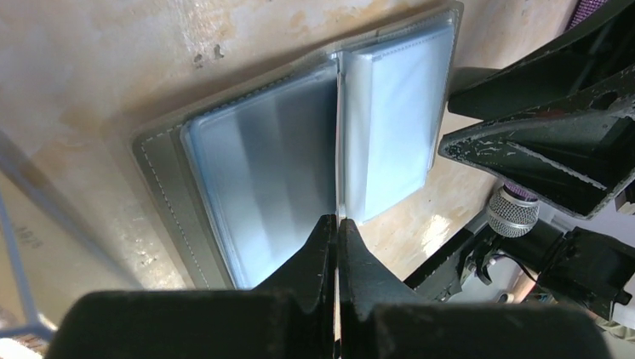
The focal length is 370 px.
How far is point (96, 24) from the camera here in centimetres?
9.2

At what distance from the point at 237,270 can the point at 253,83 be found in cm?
7.8

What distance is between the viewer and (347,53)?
14.1 centimetres

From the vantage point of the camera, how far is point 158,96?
11.1cm

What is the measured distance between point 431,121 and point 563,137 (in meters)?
0.062

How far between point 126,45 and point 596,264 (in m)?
0.466

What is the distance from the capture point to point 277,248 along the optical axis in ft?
0.551

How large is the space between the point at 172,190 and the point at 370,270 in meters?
0.071

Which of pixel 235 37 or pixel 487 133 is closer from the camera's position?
pixel 235 37

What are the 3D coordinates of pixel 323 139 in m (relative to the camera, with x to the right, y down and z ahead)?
(0.002, -0.017, 0.157)

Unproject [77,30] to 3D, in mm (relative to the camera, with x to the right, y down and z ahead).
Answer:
(-58, -36, 91)

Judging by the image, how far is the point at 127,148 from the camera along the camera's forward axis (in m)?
0.113

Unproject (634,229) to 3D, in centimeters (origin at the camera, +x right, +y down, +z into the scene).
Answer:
(56.8, 8.9, 62.2)

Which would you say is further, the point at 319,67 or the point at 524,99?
the point at 524,99

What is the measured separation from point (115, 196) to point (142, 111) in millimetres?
29

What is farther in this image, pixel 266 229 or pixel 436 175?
pixel 436 175

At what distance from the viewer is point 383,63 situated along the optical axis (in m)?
0.145

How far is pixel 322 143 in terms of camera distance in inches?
6.22

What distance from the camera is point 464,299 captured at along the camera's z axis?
1.643ft

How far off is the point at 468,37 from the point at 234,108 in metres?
0.151

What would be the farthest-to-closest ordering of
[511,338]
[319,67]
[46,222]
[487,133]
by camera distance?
[487,133], [319,67], [46,222], [511,338]

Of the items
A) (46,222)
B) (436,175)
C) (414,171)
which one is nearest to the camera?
(46,222)

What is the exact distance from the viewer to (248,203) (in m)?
0.143
